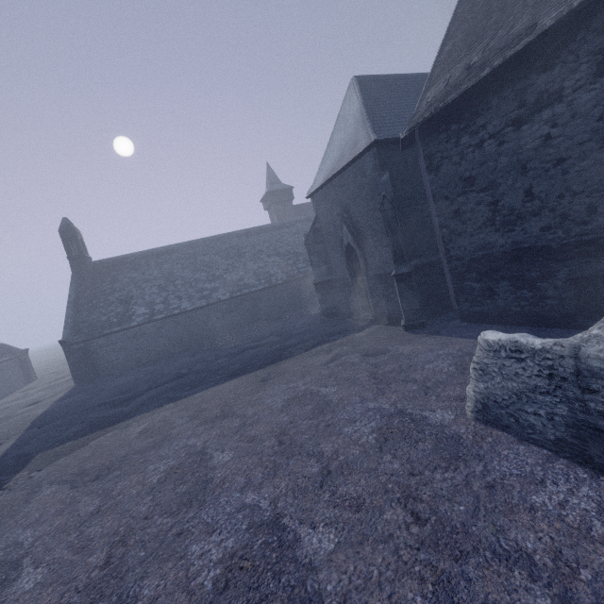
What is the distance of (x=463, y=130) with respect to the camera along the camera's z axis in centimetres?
914

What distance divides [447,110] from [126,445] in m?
13.9

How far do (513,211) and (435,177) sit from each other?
9.86 feet

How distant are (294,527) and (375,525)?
1151 millimetres

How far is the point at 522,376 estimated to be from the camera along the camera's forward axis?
444 cm

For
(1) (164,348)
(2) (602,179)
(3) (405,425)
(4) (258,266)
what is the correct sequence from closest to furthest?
(3) (405,425) < (2) (602,179) < (1) (164,348) < (4) (258,266)

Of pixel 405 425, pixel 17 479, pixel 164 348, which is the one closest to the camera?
pixel 405 425

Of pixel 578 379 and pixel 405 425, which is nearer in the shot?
pixel 578 379

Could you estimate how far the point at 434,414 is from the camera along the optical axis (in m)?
6.07

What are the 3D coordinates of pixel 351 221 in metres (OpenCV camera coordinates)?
(2.49, -4.05, 15.15)

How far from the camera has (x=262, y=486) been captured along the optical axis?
5.38 m

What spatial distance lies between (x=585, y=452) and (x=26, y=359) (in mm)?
40477

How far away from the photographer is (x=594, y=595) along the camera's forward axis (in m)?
2.72

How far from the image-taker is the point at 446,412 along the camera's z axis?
6.02 m

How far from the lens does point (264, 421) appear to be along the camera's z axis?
7824 mm

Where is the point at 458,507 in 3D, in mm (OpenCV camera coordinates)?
(2035, 2675, 3936)

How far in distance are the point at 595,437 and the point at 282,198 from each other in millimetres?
44101

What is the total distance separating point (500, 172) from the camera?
8.53 m

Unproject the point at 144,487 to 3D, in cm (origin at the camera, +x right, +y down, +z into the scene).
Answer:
(-331, 391, 636)

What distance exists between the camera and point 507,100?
7.87m

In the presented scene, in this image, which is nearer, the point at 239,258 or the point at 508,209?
the point at 508,209

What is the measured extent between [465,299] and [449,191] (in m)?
3.83

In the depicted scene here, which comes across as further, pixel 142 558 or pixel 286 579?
pixel 142 558
